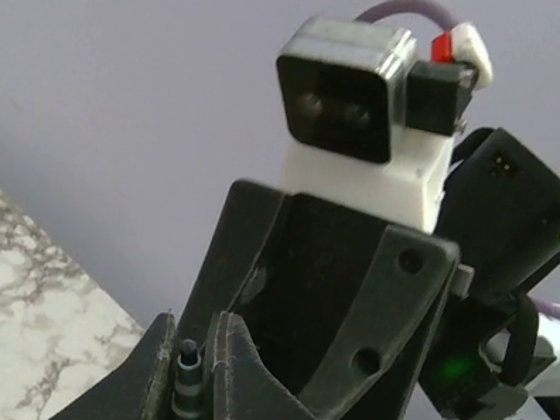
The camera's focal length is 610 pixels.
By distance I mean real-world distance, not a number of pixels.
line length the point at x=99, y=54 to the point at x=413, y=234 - 25.2 inches.
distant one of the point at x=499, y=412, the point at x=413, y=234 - The point at x=499, y=412.
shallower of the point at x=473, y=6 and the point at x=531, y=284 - The point at x=531, y=284.
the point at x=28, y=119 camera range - 30.4 inches.
